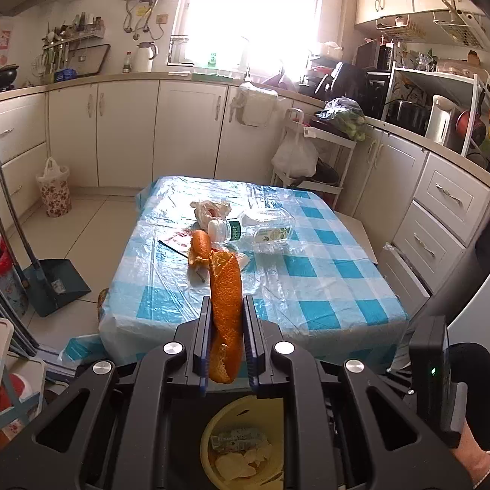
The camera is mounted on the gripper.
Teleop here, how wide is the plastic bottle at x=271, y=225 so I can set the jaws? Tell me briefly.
It measures about 0.060 m.
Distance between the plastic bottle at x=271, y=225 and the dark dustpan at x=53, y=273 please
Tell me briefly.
My estimate is 0.884 m.
